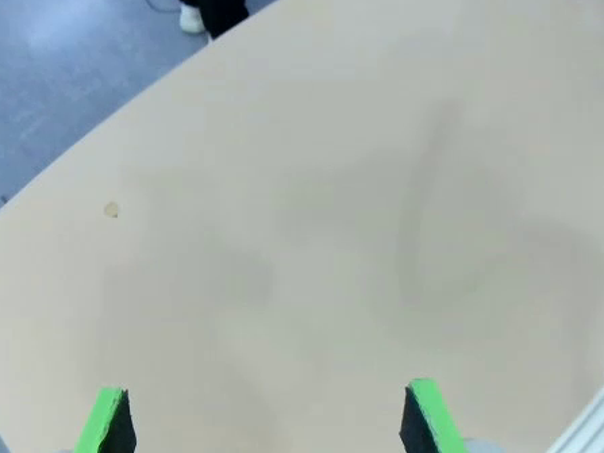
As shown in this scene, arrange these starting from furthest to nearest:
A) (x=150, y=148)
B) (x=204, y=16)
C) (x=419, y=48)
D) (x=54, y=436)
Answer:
1. (x=204, y=16)
2. (x=419, y=48)
3. (x=150, y=148)
4. (x=54, y=436)

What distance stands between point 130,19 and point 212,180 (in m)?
1.483

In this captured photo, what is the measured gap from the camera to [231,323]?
46.7cm

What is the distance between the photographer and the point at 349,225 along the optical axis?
1.626 feet

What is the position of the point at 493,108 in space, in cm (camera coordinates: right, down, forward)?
(22.6, -14.0, 53.7)

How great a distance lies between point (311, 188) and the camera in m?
0.507

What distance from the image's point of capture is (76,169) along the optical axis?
1.699ft

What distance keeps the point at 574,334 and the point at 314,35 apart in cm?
45.3

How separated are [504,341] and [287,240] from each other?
0.246 meters

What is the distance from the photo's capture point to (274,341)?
0.462 meters

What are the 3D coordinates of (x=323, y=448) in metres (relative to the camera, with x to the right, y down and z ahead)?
(0.023, 0.209, 0.431)

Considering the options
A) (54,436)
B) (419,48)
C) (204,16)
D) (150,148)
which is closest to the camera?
(54,436)

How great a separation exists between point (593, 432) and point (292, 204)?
1.711ft

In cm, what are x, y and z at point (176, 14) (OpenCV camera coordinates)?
(-45.4, -79.7, 167.1)

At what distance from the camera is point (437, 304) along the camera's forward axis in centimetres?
47.2

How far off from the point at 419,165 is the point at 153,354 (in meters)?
0.339

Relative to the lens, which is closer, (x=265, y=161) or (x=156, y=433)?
(x=156, y=433)

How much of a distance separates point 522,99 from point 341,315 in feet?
1.118

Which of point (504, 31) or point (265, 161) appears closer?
point (265, 161)

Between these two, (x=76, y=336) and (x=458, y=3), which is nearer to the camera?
(x=76, y=336)

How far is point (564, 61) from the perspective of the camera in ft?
1.844

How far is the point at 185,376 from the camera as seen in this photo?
0.452 metres

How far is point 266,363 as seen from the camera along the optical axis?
45.6 centimetres
